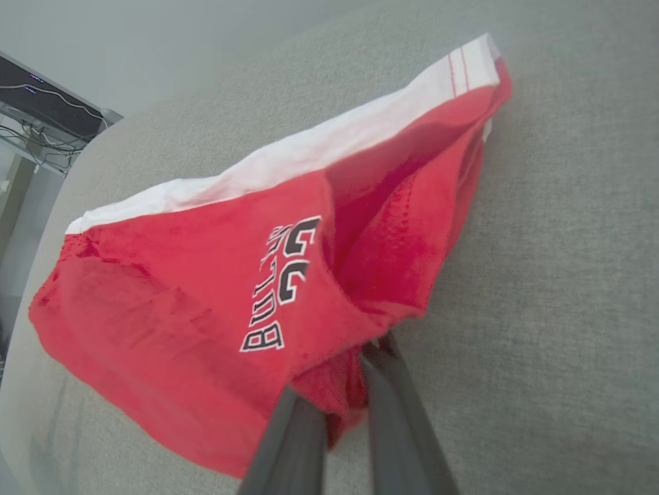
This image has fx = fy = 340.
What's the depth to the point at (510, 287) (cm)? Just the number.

12.7

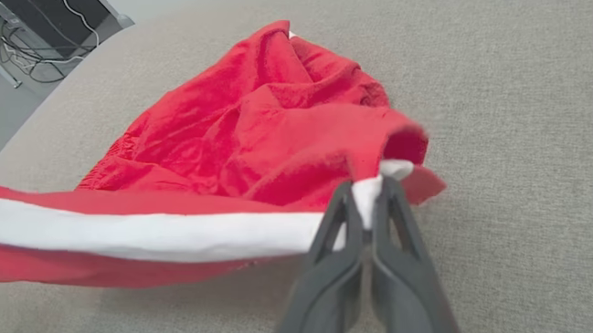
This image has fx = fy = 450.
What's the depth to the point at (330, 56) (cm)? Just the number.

32.6

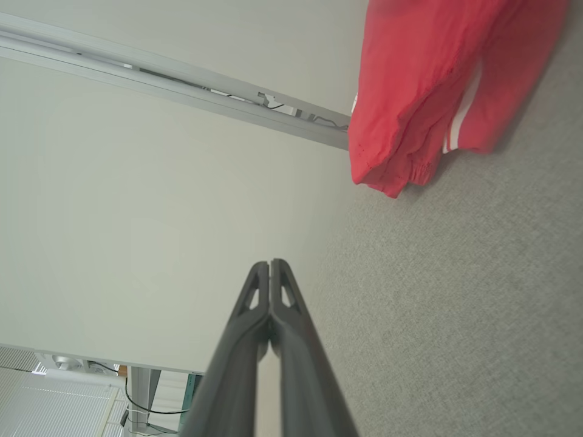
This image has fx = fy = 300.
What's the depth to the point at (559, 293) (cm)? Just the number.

13.5

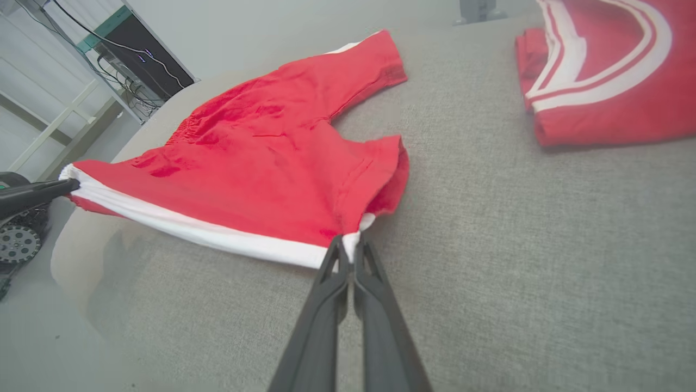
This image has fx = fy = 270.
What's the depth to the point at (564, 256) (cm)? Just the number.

14.4

